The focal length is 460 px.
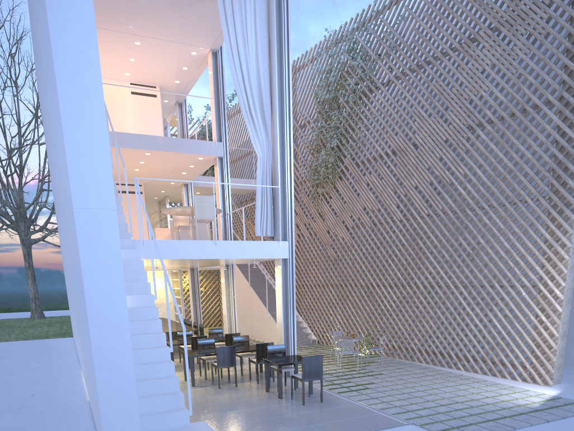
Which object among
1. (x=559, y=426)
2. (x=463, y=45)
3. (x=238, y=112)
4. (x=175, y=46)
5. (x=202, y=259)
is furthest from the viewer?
(x=238, y=112)

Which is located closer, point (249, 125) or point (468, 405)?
point (468, 405)

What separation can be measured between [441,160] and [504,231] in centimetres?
119

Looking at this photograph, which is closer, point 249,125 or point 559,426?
point 559,426

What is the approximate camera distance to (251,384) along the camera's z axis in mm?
4415

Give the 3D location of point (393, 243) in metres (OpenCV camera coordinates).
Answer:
(1.32, 0.33, 6.04)

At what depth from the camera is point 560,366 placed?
419 cm

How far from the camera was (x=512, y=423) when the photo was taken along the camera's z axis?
9.80 ft

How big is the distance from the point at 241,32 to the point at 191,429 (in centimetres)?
366

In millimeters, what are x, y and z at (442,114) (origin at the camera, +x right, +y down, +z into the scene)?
(1652, -979, 5693)

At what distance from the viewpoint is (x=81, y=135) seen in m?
2.39

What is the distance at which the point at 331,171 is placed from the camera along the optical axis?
7159mm

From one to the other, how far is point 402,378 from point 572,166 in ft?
7.54

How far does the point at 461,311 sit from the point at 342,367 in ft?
4.72

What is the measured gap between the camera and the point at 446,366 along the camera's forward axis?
16.7 feet

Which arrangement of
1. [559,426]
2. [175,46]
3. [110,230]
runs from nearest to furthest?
[110,230], [559,426], [175,46]

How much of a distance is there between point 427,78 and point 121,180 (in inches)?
182

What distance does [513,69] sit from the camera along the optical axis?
497cm

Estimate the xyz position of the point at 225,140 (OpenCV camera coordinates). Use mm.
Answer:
(-785, -882, 6753)

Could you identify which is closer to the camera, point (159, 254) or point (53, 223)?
point (159, 254)

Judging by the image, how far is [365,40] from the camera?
6928 mm

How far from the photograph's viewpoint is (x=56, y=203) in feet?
22.2

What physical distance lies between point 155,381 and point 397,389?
90.4 inches
